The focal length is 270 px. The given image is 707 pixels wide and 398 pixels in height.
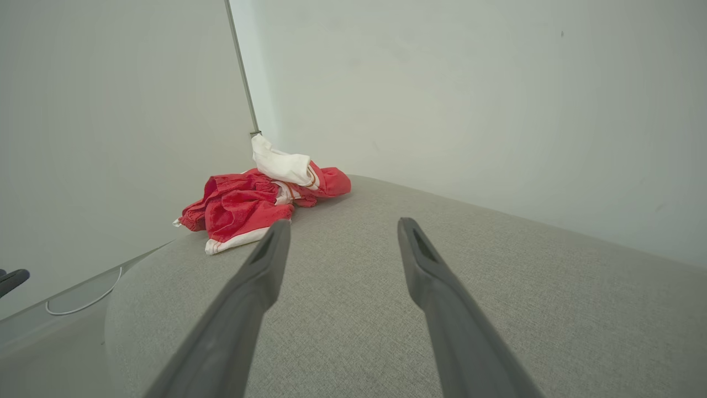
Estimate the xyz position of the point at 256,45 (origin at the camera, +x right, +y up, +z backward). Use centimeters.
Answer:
(-37.0, 58.5, -102.2)

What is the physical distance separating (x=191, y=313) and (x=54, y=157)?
810 millimetres

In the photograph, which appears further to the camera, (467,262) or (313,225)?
(313,225)

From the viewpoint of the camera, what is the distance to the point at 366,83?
72.2cm

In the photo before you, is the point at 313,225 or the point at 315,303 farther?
the point at 313,225

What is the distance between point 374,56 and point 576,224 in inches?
22.59

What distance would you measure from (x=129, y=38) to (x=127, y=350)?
905 millimetres

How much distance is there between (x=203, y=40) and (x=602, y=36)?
107.0 cm

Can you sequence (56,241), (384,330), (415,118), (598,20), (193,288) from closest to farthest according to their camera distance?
(384,330) < (193,288) < (598,20) < (415,118) < (56,241)

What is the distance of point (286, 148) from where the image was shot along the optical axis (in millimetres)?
1145

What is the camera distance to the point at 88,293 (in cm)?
89.9

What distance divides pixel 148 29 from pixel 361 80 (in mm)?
681

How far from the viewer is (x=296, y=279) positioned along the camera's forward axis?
0.308m

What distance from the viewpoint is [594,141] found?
1.408ft

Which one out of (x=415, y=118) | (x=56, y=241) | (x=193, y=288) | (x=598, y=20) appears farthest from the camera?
(x=56, y=241)

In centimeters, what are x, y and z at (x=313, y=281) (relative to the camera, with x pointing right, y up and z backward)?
(-4.4, -9.3, -30.2)

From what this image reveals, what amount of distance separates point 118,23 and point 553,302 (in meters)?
1.163

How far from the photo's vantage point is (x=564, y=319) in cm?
22.5

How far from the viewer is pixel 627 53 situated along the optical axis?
0.366 meters

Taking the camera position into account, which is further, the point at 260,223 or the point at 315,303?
the point at 260,223

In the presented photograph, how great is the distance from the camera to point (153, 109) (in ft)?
2.803

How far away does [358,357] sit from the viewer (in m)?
0.219

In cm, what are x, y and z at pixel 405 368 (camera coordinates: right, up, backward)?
(4.0, -13.1, -20.6)
